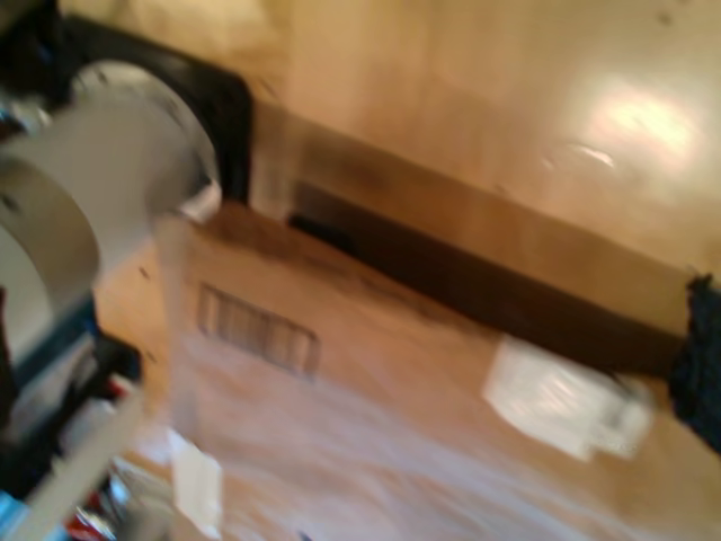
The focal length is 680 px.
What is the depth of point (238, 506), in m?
0.546
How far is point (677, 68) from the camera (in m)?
0.336
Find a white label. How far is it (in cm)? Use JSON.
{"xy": [558, 399], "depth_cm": 36.8}
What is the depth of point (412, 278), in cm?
46.9
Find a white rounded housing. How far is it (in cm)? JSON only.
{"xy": [90, 192], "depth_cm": 38.5}
